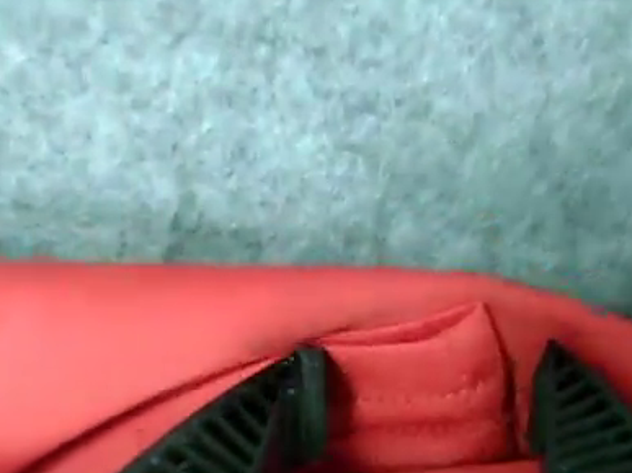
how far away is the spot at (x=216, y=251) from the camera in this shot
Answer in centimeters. 13.3 cm
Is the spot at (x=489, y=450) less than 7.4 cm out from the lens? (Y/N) N
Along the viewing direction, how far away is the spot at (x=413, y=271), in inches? 5.0 in
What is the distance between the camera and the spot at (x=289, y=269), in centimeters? 12.7 cm
